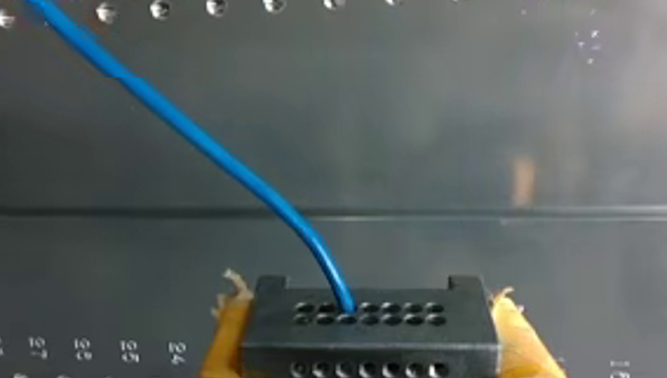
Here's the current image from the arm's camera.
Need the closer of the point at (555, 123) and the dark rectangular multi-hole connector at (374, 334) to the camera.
dark rectangular multi-hole connector at (374, 334)
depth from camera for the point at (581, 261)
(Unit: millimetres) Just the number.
227
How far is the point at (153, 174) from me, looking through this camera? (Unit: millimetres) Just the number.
257
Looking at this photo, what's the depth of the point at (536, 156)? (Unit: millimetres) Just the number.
224
